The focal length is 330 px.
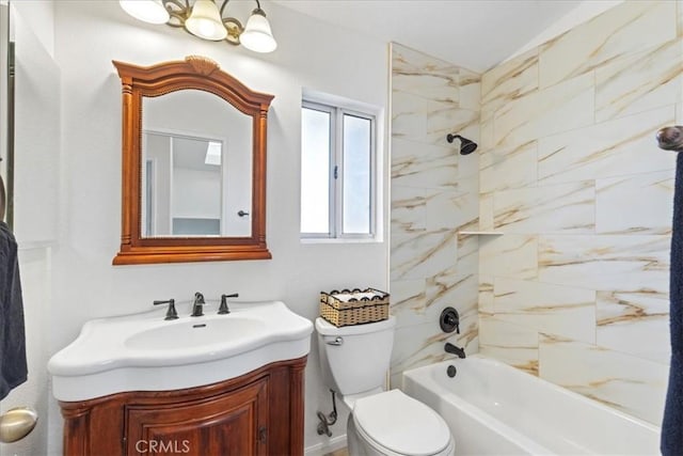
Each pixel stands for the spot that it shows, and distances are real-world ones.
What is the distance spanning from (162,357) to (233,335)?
0.46 meters

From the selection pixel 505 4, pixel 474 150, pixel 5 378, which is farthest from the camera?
pixel 474 150

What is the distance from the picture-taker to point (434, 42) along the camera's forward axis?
2029mm

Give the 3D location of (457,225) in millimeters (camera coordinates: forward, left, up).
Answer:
(2264, -802, 15)

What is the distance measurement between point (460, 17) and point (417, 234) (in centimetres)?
129

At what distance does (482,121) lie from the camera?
2354 millimetres

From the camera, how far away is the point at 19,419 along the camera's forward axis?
23.9 inches

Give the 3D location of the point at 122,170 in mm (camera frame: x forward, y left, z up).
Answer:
(1346, 903, 237)

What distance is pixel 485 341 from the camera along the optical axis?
7.57 ft

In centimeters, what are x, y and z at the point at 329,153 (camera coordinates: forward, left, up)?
(197, 7, 45)

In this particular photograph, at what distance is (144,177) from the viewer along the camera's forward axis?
1.39 m

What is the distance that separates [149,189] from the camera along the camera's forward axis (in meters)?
1.40

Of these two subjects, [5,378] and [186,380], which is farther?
[186,380]

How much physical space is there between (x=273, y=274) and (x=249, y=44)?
1.09 meters

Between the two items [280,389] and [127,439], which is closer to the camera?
[127,439]

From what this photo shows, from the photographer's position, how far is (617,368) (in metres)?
1.65

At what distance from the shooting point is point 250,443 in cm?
113

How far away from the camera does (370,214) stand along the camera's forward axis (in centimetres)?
204

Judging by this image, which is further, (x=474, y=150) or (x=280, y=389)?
(x=474, y=150)

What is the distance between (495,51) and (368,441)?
2.37 meters

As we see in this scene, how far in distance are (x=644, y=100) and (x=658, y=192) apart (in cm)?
45

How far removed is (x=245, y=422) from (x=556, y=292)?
5.89 feet

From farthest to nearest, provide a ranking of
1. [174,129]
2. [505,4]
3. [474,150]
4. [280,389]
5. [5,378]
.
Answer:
[474,150] > [505,4] > [174,129] > [280,389] > [5,378]
